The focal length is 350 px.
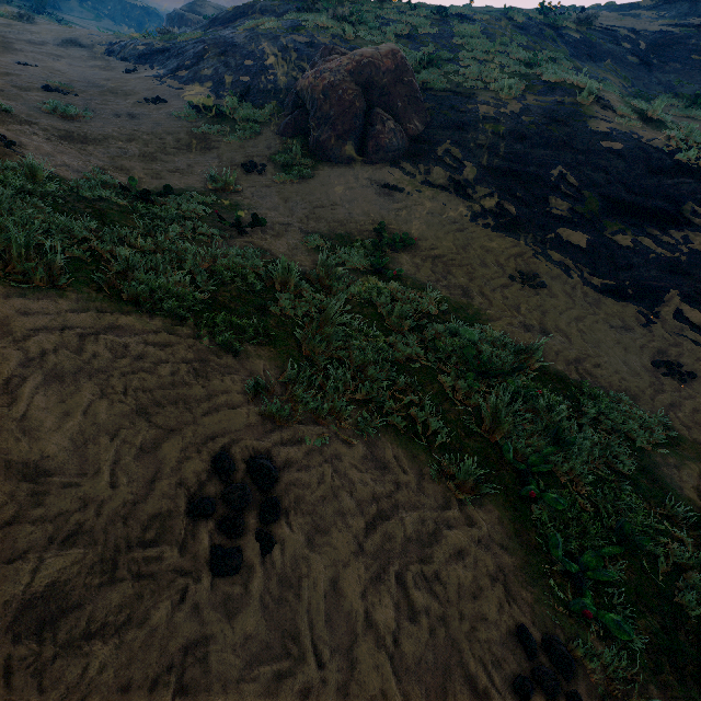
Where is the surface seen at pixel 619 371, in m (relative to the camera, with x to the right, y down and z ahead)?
(4.19, 0.33, 5.46)

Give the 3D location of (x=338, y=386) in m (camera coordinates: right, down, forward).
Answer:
(-0.11, 0.33, 3.27)

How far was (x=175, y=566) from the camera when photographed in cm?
178

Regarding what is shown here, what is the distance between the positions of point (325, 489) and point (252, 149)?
9.90 metres

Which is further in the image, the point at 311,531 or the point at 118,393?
the point at 118,393

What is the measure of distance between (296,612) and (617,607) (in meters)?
2.32

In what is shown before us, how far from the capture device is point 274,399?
9.59ft

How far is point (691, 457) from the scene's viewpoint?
167 inches

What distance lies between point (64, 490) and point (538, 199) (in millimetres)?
10070

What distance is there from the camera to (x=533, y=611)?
7.59 ft

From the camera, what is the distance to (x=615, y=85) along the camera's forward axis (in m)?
14.9

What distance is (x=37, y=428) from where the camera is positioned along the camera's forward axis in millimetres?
1964

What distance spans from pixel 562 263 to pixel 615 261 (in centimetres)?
111

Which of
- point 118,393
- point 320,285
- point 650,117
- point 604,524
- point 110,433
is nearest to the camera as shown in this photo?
point 110,433

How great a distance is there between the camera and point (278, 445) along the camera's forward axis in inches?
102

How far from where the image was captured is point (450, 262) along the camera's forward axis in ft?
22.6

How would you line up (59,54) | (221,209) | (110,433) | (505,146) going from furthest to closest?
(59,54) → (505,146) → (221,209) → (110,433)

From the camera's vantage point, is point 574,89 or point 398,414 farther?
point 574,89

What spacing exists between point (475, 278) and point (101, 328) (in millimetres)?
5966

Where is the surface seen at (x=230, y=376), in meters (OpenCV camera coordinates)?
(-1.03, 0.22, 3.01)

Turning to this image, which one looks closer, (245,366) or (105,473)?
(105,473)

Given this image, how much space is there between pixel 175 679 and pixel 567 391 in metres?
4.91

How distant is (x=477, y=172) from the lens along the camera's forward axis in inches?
363
